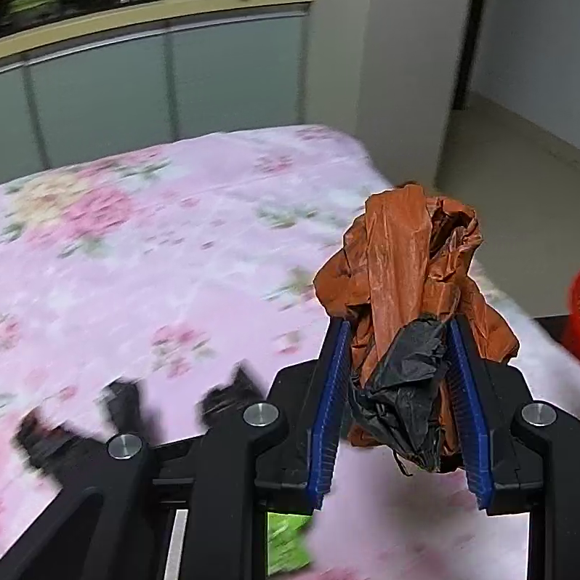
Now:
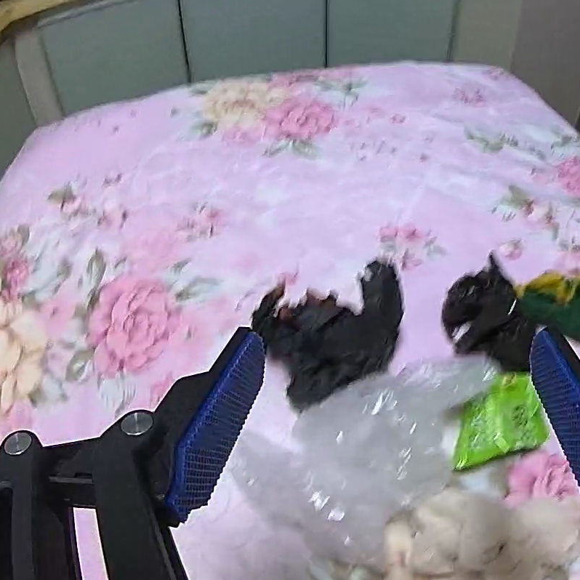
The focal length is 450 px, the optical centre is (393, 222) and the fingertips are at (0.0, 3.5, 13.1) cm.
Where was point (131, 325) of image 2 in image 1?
out of view
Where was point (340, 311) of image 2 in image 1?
[69, 439]
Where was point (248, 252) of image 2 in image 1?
[38, 365]
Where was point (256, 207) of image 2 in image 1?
[47, 316]
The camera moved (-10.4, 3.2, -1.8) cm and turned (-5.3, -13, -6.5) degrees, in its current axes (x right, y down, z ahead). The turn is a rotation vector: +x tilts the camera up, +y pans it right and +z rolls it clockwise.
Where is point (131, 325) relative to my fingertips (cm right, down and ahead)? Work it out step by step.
Match in image 1: out of view, so can't triangulate
Estimated depth ~ 26.4 cm
Right of the camera ~ -18.0 cm
Down from the camera ~ 7.0 cm
Offset = (right, down, depth) - fingertips = (-18.0, 7.0, 26.4) - (0.0, 3.5, 13.1) = (-18.0, 3.5, 13.3) cm
Is that point where the fingertips would close? no
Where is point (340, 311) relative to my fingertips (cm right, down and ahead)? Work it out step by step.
Match in image 1: (69, 439)
Lens distortion: too large to triangulate
Estimated depth ~ 21.6 cm
Right of the camera = (x - centre x) * depth / focal length = (340 - 393) * 21.6 / 450 = -2.5 cm
Down from the camera = (y - centre y) * depth / focal length = (311 - 222) * 21.6 / 450 = 4.3 cm
Offset = (right, down, depth) - fingertips = (-2.5, 4.3, 21.6) - (0.0, 3.5, 13.1) = (-2.5, 0.8, 8.5) cm
Is that point where the fingertips would close? no
